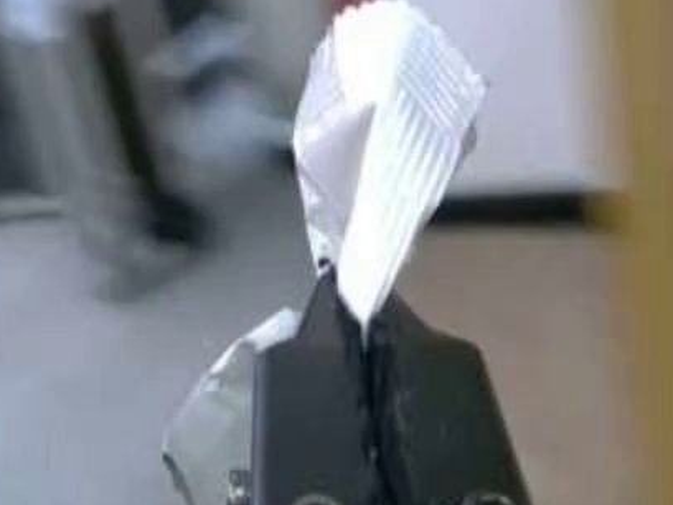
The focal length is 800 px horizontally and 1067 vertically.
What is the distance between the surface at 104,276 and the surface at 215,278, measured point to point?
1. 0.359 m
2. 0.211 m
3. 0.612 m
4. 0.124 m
2
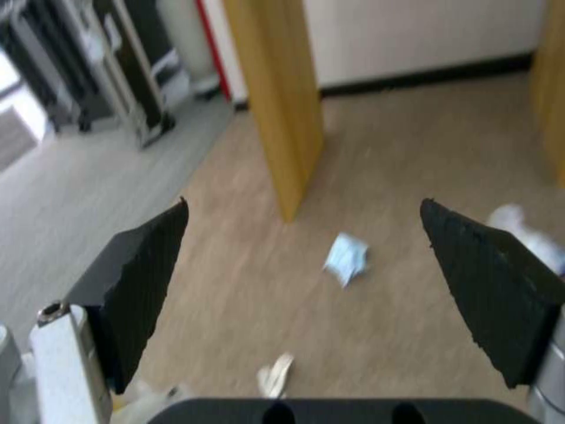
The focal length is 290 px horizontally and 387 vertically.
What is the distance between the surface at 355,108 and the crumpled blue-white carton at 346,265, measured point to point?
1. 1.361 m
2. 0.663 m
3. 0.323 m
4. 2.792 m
2
